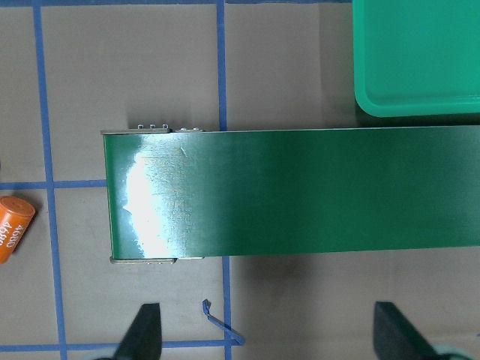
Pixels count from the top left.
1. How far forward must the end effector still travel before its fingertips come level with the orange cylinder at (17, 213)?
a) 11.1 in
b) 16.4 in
a
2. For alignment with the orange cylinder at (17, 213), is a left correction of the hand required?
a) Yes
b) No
a
